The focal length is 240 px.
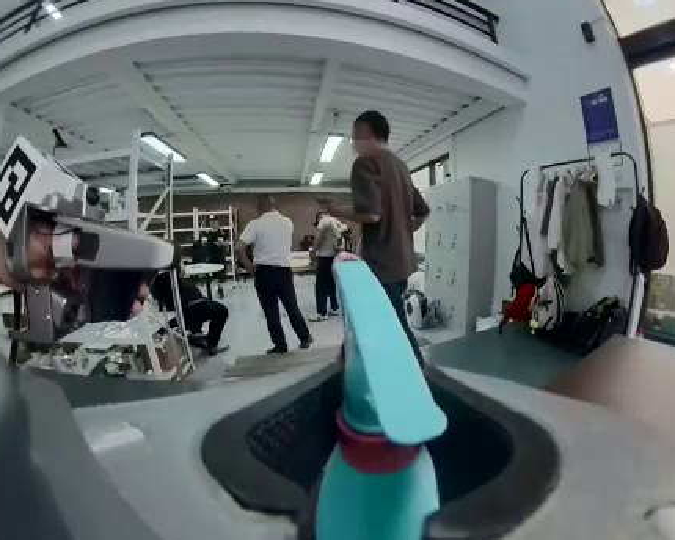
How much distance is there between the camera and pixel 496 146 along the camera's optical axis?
2.063 meters

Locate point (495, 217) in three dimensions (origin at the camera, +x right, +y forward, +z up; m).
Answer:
(1.730, 2.227, 0.573)

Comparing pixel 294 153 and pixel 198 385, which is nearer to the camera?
pixel 198 385

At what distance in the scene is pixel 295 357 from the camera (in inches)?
90.23

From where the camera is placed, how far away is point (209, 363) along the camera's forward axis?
2222mm

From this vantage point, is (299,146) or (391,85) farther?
(299,146)

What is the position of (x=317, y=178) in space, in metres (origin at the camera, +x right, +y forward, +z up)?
(-0.470, 5.043, 1.996)

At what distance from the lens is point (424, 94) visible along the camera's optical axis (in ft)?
7.171

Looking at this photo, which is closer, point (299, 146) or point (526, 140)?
point (526, 140)

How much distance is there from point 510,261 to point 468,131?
69.41 inches

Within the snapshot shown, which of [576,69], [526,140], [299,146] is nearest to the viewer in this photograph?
[576,69]

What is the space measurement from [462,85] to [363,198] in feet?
5.826

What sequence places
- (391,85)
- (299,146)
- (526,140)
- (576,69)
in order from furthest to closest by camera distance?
(299,146) → (391,85) → (526,140) → (576,69)

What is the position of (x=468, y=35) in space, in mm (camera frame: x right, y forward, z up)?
(1009, 1262, 1980)

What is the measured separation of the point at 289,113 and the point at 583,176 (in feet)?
10.509

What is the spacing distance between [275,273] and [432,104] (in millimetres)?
2663

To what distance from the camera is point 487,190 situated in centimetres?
215.5

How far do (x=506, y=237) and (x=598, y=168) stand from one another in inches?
49.65

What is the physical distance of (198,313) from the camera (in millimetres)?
2315

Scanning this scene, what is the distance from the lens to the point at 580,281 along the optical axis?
134.0 centimetres

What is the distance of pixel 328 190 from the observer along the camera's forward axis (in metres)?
5.540

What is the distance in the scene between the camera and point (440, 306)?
110.66 inches

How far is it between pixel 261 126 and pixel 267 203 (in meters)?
1.764
